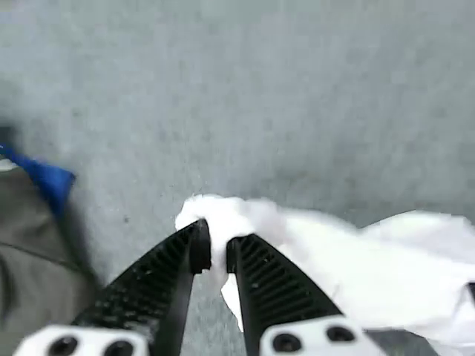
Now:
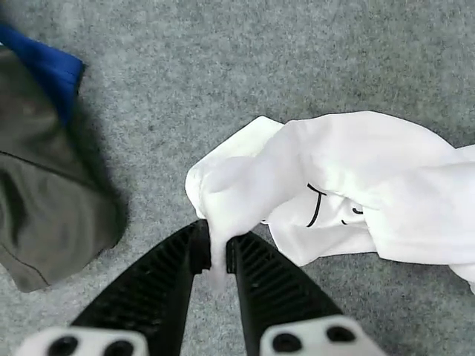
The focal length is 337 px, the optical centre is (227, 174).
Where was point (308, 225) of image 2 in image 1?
hidden
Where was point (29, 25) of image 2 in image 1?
[34, 150]
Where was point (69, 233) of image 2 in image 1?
[52, 311]
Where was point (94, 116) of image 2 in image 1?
[80, 214]
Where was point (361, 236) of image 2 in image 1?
hidden
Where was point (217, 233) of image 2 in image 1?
moved
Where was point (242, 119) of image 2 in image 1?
hidden
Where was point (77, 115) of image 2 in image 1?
[66, 214]
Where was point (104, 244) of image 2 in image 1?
hidden
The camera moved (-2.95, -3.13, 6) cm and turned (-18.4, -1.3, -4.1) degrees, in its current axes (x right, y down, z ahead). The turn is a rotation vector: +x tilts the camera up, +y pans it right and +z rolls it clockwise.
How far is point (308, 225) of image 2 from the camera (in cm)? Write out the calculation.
Match in image 1: hidden, so can't triangulate
Depth by eye ≈ 20.6 cm
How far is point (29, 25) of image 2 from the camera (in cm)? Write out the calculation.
Match in image 1: (34, 150)
Lens distortion: small
Without the rotation = (34, 150) rotated by (18.4, 1.3, 4.1) degrees = (34, 21)
Disparity in x = 34 - 29 = 5 px, too small to triangulate
Depth by eye ≈ 25.4 cm
